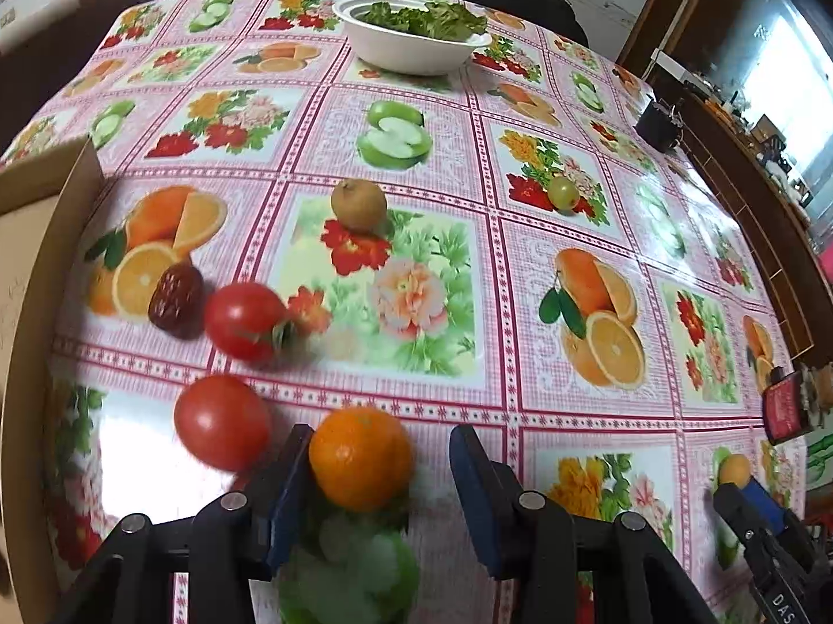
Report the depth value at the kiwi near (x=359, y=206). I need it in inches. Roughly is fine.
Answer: 6
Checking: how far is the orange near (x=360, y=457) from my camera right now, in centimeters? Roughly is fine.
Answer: 10
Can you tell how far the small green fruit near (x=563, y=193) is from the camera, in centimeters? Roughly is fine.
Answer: 19
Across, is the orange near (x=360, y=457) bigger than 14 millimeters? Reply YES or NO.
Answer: YES
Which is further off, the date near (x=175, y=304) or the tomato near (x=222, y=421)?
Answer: date
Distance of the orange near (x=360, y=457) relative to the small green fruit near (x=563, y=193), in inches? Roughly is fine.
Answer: 8
